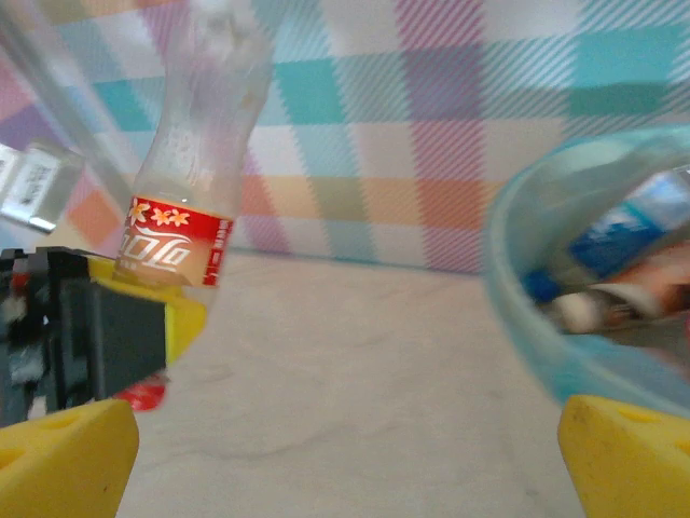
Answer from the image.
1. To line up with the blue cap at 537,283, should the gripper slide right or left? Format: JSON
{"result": "right"}
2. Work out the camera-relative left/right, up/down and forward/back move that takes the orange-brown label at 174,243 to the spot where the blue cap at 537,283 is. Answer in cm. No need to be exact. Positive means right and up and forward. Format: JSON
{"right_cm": 28, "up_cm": -3, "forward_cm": 16}
